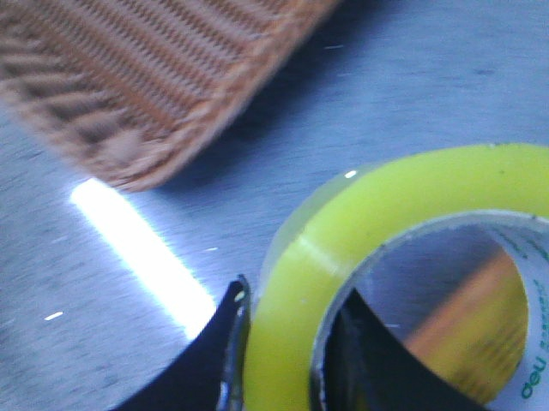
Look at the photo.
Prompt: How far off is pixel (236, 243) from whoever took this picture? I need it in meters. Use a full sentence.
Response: Pixel (236, 243) has a depth from the camera of 0.28 meters.

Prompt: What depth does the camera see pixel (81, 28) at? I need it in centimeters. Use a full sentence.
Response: Pixel (81, 28) lies at roughly 30 centimeters from the camera.

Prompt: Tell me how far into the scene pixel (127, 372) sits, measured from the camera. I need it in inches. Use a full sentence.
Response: From the viewpoint of this photo, pixel (127, 372) is 11 inches away.

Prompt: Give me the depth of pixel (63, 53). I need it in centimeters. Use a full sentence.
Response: From the lens, pixel (63, 53) is about 30 centimeters away.

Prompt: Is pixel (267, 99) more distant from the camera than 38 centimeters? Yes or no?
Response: No.

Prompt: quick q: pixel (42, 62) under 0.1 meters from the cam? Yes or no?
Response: No.

